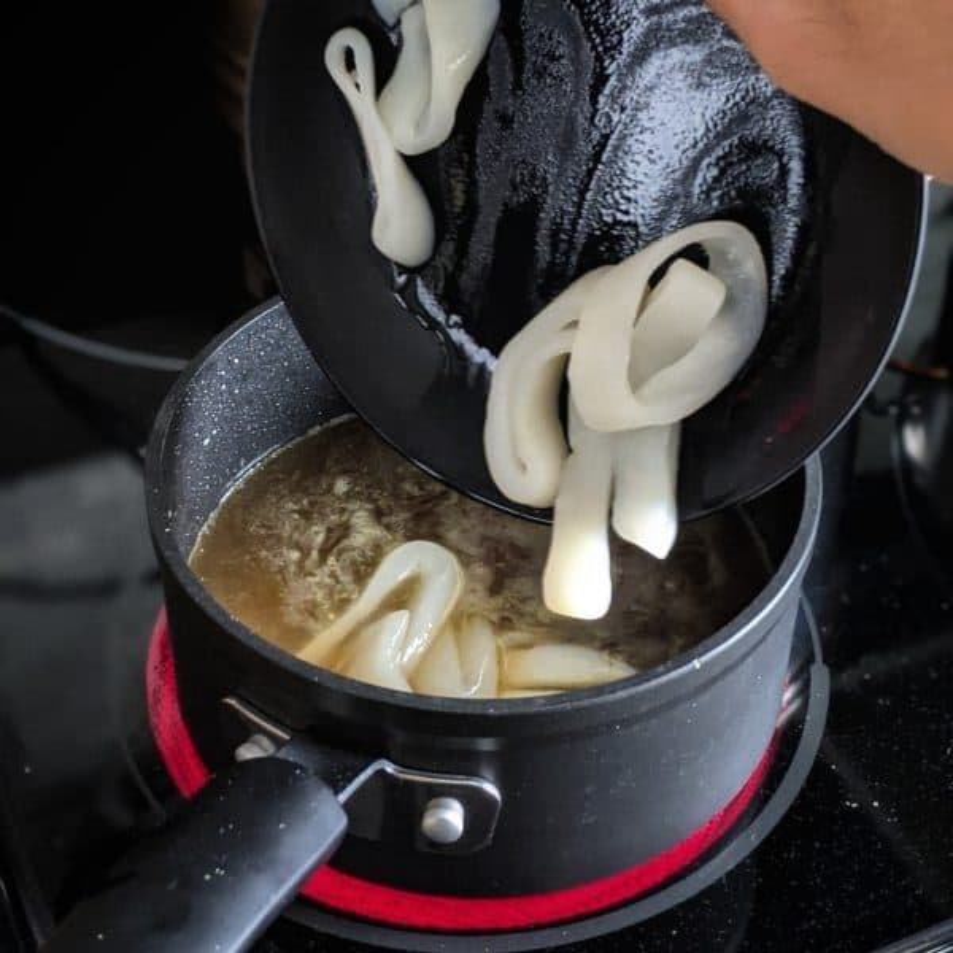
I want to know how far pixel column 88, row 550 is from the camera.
63.4 cm, roughly.
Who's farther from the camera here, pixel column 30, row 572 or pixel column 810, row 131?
That's pixel column 30, row 572.
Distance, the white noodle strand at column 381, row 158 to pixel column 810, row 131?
That's roughly 10.3 cm.
